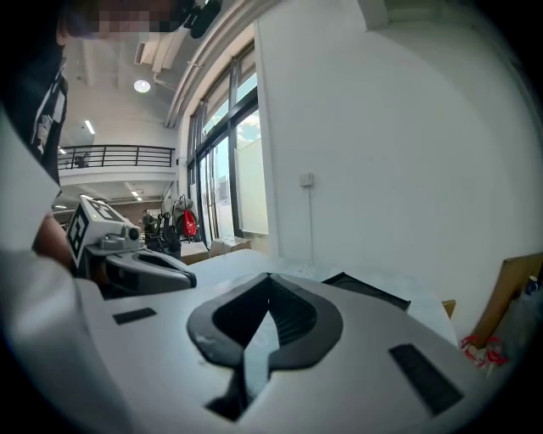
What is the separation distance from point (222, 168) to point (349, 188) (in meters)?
2.087

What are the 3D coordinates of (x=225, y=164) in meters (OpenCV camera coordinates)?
(-0.808, -0.877, 2.083)

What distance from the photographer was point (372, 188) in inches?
23.01

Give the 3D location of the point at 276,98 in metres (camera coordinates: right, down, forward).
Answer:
(0.041, -1.024, 0.908)

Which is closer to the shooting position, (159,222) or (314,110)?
(314,110)

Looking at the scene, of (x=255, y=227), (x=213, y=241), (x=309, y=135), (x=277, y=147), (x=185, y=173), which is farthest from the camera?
(x=185, y=173)

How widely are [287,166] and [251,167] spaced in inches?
35.67

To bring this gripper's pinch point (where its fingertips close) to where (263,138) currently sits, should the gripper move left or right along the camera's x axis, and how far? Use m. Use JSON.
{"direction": "left", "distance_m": 0.064}

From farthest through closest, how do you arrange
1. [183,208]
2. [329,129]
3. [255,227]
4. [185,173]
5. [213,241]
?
[185,173] > [183,208] > [255,227] > [213,241] > [329,129]

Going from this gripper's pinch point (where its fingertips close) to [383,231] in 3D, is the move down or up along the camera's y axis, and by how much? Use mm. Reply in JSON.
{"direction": "down", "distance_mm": 43}

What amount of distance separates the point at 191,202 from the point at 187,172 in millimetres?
1369

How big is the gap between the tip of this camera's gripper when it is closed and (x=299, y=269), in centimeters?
59.5

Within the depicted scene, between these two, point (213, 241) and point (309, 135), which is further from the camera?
point (213, 241)

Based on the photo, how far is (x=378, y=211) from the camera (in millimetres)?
571

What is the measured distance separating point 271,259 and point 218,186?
1.939m

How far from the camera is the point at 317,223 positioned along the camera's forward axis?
81.6cm

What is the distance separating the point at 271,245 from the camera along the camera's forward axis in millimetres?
1066

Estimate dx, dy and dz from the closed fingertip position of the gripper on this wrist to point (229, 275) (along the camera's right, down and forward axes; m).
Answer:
(-0.214, 0.269, 0.514)

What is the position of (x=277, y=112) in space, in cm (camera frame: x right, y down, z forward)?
(4.7, -86.9, 92.3)

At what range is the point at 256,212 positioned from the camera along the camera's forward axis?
1710 millimetres

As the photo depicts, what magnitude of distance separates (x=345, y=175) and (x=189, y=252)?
1491mm

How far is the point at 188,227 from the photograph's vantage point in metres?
2.588

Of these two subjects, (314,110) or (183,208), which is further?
(183,208)

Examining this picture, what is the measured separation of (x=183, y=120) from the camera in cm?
326.2

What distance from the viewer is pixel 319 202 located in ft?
2.609

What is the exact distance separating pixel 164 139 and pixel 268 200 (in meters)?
5.483

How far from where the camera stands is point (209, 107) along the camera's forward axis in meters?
2.708
